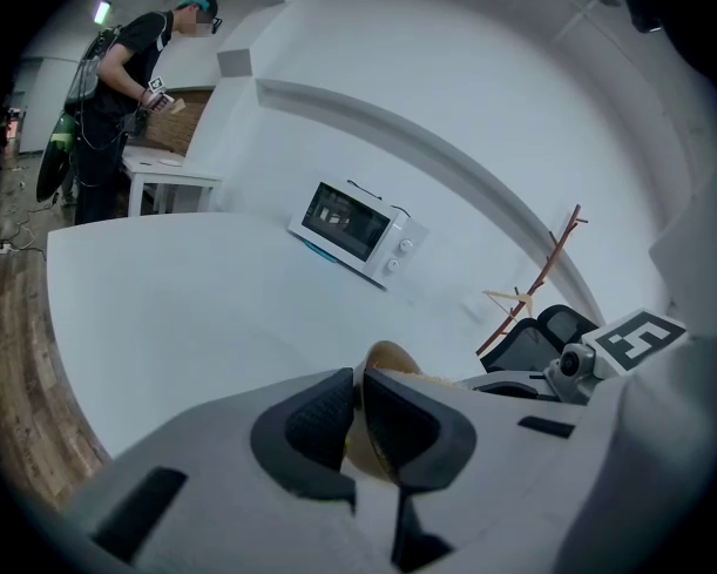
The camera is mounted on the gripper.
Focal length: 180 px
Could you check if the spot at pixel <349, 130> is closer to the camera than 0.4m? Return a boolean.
False

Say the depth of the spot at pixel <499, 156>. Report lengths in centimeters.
Approximately 62.4cm.

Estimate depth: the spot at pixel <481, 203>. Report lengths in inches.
32.5in or so.

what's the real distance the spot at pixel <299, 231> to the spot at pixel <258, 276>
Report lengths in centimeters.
Somewhere around 32.5cm.

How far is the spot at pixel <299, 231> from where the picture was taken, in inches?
About 23.2in.

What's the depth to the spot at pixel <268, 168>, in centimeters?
Estimated at 95.8cm.

